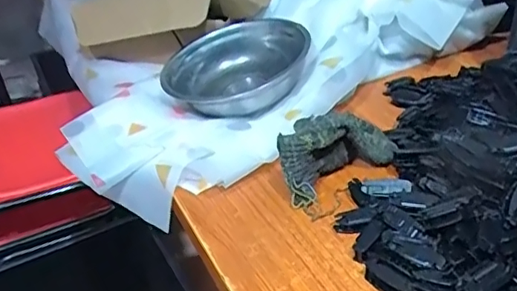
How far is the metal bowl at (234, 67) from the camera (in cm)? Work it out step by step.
Edges: (165, 93), (308, 31)
True span ~ 21.9 cm
Apparent span = sqrt((308 - 165)**2 + (93 - 31)**2) = 156 px
Focal length ~ 520 px
Distance from the camera = focal length * true span / apparent span = 520 * 21.9 / 156 = 73.0 cm
